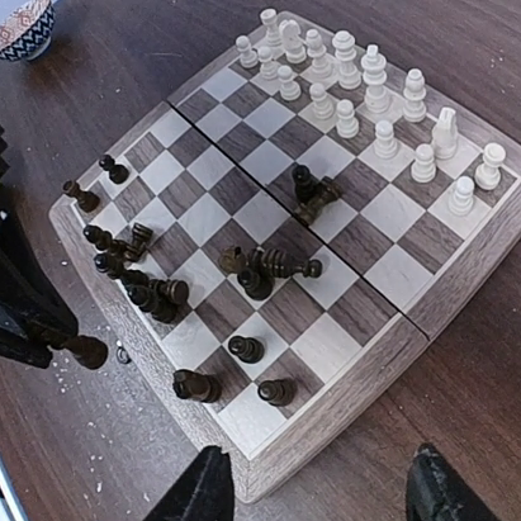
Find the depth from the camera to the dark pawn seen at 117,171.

~12.3 inches.

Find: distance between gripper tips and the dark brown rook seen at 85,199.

~11.5 inches.

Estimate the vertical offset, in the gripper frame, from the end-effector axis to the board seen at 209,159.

0.5 inches up.

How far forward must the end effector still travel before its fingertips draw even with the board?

~9.6 inches.

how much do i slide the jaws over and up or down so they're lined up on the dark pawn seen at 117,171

6.0 inches left and 0.3 inches up.

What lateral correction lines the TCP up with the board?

3.0 inches left.

